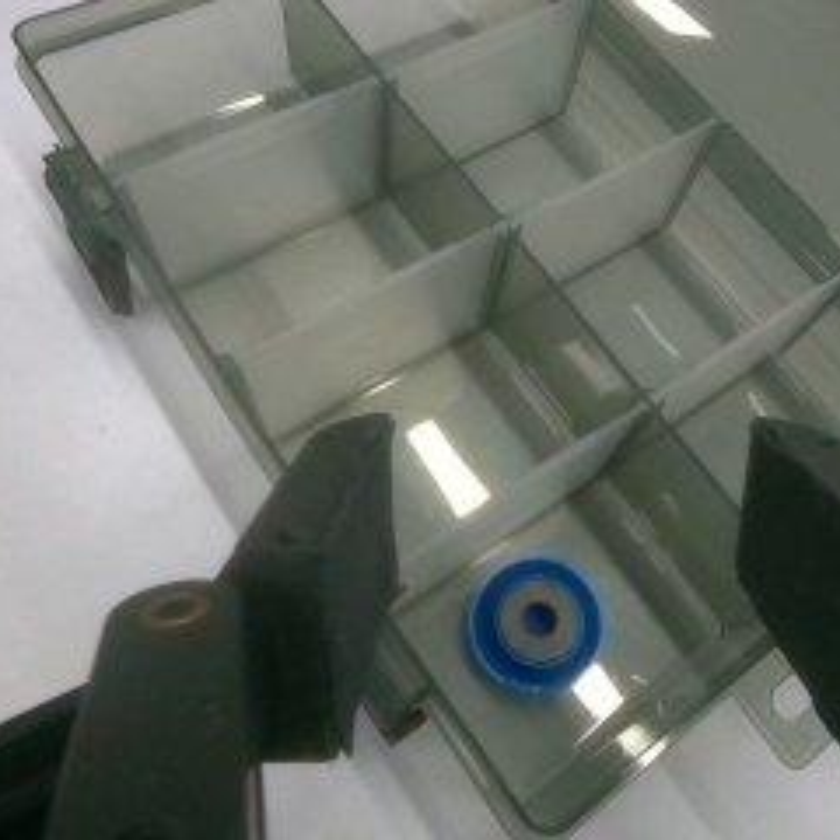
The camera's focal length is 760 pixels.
[INFO] the small blue disc seen at <533, 607> camera range: 0.16m
[INFO] the small blue disc seen at <533, 607> real width: 0.03m
